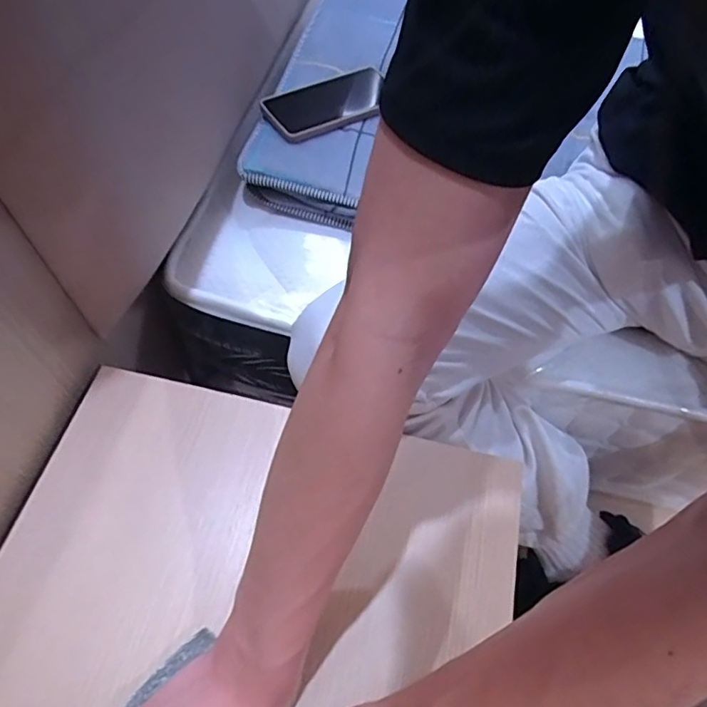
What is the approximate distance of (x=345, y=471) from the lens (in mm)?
276

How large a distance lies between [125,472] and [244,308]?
19.9cm

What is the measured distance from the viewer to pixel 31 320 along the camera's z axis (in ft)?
1.376

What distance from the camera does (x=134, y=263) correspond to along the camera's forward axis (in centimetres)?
50.6

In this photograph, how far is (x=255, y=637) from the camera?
0.330m

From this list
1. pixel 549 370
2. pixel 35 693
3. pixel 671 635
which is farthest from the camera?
pixel 549 370

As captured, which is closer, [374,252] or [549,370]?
[374,252]

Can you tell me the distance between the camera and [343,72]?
67.3 cm

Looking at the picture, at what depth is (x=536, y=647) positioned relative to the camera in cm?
26.8

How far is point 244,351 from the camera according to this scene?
0.586 meters

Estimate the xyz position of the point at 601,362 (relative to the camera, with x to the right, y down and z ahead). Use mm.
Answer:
(259, 9, 551)

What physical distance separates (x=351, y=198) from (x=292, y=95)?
0.174 metres

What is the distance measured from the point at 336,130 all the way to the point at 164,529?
0.472 metres

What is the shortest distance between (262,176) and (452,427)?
337 millimetres

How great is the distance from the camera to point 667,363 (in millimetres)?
554

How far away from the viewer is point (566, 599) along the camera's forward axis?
0.283 meters

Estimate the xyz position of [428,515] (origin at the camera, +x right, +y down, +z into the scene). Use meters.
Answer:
(0.063, 0.135, 0.439)

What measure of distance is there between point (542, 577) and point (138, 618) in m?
0.455

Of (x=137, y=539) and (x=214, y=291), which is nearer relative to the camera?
(x=137, y=539)

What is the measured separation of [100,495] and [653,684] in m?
0.405

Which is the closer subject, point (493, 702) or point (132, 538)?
point (493, 702)

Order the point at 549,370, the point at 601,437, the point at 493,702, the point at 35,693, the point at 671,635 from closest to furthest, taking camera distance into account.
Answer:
1. the point at 671,635
2. the point at 493,702
3. the point at 35,693
4. the point at 549,370
5. the point at 601,437

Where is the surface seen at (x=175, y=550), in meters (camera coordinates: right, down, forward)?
(-0.145, 0.160, 0.429)
